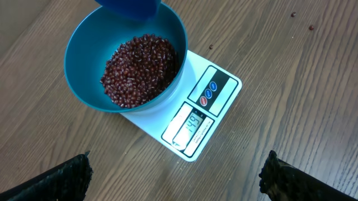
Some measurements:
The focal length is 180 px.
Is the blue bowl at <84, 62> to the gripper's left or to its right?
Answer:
Left
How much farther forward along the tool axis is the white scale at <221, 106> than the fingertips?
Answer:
Around 17.6 cm
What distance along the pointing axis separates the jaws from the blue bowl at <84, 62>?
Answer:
Around 19.6 cm
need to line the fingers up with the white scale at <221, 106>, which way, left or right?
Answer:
Right
